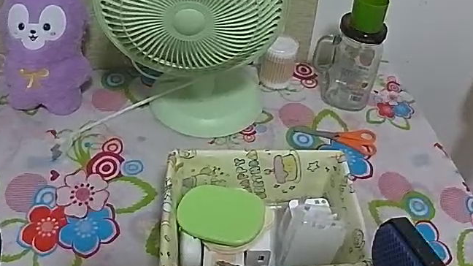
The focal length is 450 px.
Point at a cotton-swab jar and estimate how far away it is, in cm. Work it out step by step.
Location: (279, 63)
Edge pixels: (270, 89), (286, 37)
Apparent size = √((286 - 270)² + (89 - 37)²) = 54 px
Physical size ≈ 8.9 cm
Distance from the camera = focal length · physical size / apparent size = 450 · 8.9 / 54 = 74.2 cm
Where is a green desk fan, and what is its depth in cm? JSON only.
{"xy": [191, 21], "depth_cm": 47.4}
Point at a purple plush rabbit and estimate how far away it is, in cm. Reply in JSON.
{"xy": [41, 39], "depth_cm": 61.7}
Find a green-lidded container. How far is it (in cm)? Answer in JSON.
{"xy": [220, 216], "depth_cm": 46.1}
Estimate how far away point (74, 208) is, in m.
0.536
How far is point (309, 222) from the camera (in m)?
0.427
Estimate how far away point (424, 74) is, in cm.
85.9
